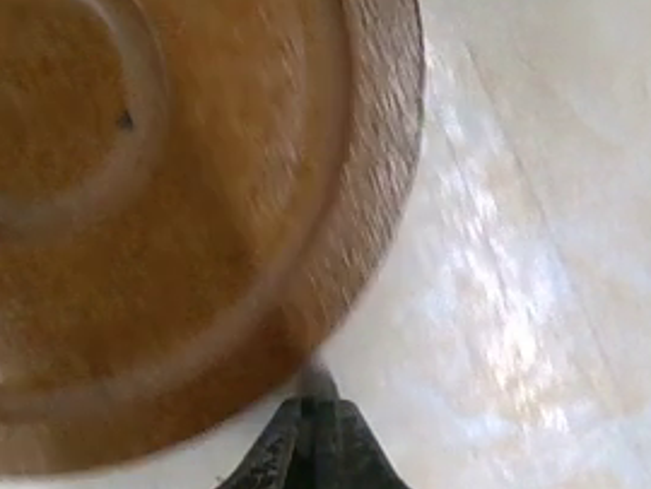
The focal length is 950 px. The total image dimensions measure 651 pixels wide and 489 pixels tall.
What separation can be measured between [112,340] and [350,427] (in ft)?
0.12

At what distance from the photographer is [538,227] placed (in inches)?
5.84

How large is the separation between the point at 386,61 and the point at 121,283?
0.157 ft

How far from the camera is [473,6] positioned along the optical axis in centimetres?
14.0

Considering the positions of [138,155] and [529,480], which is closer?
[138,155]

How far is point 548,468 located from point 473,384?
0.02 m

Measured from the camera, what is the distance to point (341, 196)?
133mm

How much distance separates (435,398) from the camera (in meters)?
0.15

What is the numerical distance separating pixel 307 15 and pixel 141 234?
1.48 inches

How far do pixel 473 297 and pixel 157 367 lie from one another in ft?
0.17

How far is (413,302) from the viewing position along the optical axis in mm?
148

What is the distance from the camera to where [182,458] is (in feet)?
0.49

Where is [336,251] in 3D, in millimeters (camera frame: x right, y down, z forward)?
(2, 1, 134)

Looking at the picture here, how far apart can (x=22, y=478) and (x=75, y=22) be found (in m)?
0.07

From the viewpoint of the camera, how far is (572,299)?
15.2cm

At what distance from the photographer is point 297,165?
131mm

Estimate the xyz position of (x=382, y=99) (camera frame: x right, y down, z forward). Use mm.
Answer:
(8, -20, 130)

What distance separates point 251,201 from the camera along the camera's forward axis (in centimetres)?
13.2

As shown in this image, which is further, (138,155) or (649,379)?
(649,379)

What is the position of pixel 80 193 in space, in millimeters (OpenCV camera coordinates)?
(-34, -7, 132)

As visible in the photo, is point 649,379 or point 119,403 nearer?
point 119,403
